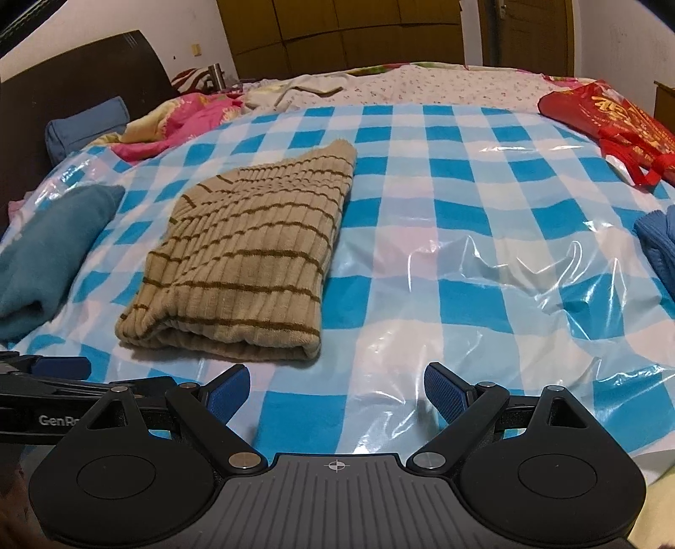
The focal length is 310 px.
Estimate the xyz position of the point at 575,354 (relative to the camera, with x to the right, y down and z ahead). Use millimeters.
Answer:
(160, 41, 165)

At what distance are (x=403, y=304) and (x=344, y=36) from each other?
2241 millimetres

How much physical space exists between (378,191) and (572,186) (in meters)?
0.238

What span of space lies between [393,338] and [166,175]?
0.542m

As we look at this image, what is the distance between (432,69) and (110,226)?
98.9 cm

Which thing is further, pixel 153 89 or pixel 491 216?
pixel 153 89

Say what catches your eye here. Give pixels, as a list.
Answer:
- bag [612,123]
- knit garment [658,241]

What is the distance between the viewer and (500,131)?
40.4cm

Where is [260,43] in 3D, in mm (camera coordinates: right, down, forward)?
(-557, -1819, 1722)

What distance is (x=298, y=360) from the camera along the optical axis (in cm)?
20.9

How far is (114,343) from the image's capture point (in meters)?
0.241

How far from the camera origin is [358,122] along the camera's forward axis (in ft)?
1.615

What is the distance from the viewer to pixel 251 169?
361mm

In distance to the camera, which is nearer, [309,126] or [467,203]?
[467,203]

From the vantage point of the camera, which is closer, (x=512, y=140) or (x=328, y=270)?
(x=328, y=270)

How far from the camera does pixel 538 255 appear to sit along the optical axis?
24.2 cm

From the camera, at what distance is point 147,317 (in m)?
0.211

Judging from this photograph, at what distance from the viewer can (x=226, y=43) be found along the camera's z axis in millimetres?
1723
